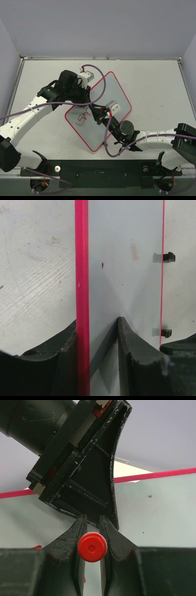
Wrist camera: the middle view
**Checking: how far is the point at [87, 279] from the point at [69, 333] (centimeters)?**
about 3.2 centimeters

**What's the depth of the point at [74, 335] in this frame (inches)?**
about 3.9 inches

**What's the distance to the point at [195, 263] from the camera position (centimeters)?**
about 36.9 centimeters

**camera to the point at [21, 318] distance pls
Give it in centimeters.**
about 32.1 centimeters

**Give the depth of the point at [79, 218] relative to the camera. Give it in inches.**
about 3.8 inches

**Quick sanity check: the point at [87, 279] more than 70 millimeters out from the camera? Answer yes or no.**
yes

